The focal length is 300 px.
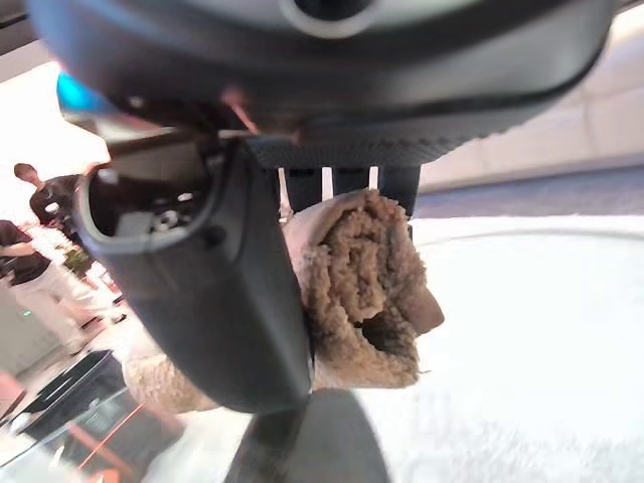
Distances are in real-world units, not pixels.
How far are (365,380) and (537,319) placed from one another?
0.434 feet

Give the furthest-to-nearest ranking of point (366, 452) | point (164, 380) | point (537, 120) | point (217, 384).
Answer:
point (537, 120) > point (366, 452) > point (164, 380) > point (217, 384)

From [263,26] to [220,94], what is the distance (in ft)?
0.04

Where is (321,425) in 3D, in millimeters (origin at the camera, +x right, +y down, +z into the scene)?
(0, 110, 193)

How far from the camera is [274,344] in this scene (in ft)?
0.25

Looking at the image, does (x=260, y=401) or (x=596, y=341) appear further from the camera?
(x=596, y=341)

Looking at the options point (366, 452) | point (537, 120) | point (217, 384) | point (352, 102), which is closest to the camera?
point (352, 102)

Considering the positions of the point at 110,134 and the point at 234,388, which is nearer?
the point at 110,134

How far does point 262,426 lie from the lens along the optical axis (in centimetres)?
21.0

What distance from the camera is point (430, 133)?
6.5 cm

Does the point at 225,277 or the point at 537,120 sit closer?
the point at 225,277

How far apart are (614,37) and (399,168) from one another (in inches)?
29.22

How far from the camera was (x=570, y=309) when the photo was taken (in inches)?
6.78

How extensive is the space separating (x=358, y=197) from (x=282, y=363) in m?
0.06

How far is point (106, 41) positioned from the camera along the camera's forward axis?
4.5 centimetres

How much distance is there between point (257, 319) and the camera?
73 mm

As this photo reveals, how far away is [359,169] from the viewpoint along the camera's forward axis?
104 mm

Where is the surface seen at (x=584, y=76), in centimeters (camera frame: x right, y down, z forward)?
(4.8, -3.2, 5.4)

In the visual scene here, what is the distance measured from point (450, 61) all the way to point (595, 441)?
17.2cm

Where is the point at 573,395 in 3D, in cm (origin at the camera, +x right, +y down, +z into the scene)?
(13.1, 7.5, 15.6)

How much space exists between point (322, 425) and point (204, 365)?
5.82 inches

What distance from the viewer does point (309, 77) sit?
49 millimetres

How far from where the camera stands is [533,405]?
159 mm
